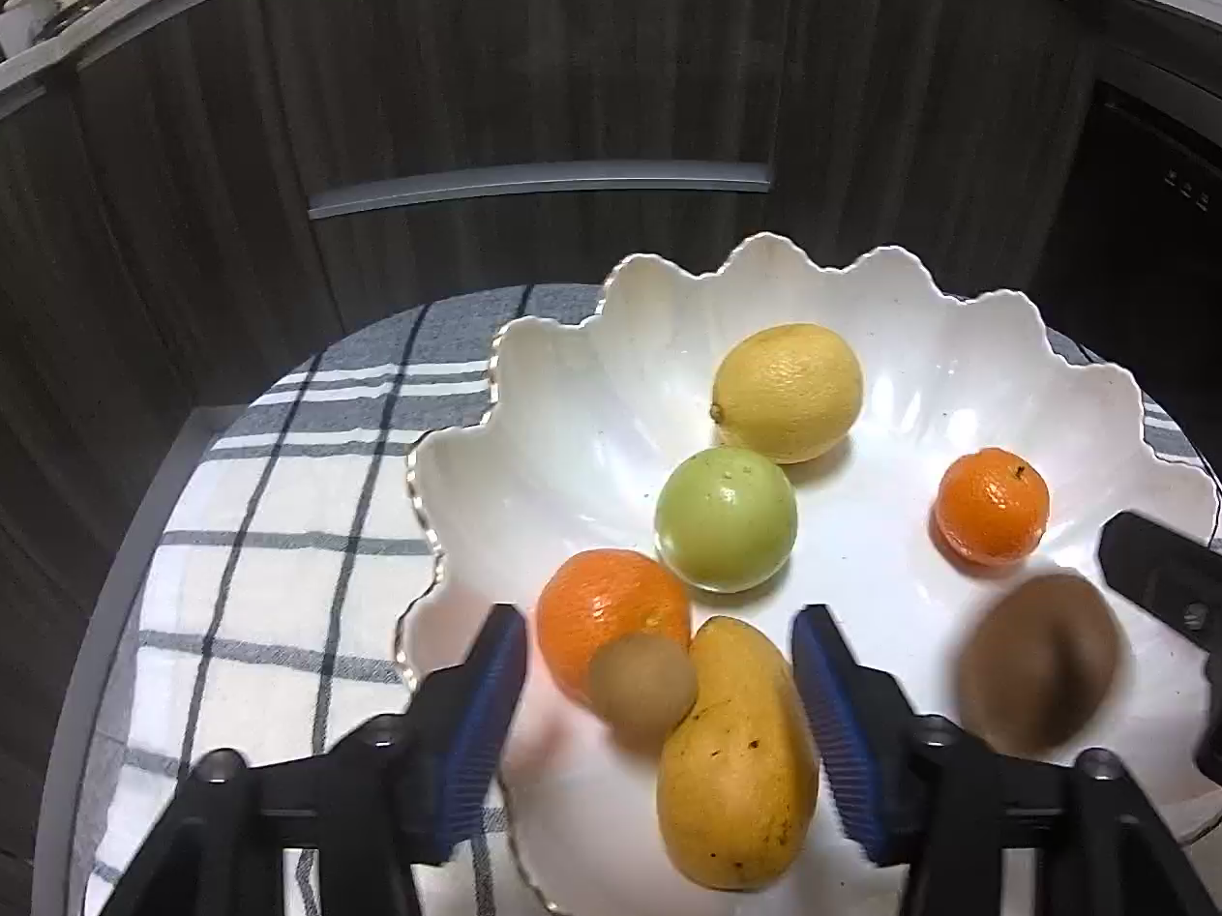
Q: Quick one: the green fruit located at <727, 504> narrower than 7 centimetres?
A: Yes.
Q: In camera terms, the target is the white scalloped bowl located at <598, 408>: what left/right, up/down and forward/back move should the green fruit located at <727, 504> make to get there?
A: Left by 4.4 centimetres, up by 3.4 centimetres and forward by 4.5 centimetres.
